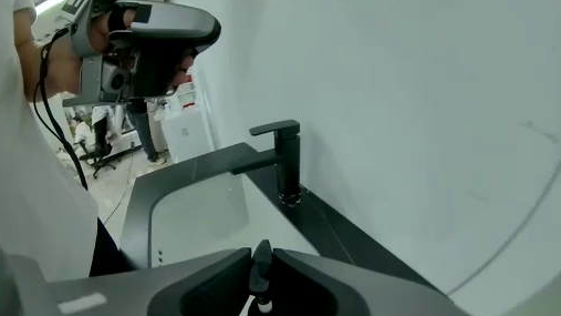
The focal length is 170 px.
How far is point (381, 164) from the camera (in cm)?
23.2
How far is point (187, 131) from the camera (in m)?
1.453
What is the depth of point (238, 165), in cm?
32.7
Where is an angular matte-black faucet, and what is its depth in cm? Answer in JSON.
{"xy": [284, 155], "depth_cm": 34.1}
